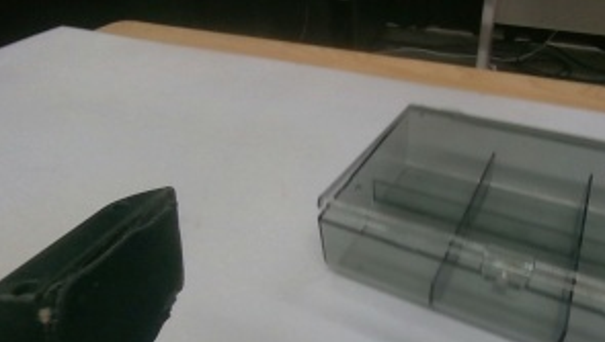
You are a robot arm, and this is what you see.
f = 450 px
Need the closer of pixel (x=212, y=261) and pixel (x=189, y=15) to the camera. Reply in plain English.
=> Pretty sure it's pixel (x=212, y=261).
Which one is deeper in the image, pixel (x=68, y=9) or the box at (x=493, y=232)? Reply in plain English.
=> I think pixel (x=68, y=9).
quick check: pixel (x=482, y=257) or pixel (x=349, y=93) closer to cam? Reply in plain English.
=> It looks like pixel (x=482, y=257) is nearer.
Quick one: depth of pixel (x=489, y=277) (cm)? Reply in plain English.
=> Roughly 18.4cm from the viewpoint.
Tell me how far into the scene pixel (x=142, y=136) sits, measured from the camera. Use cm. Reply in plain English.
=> The depth is 40.0cm.
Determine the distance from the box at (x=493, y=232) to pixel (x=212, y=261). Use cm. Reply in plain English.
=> Around 17.0cm, point to point.
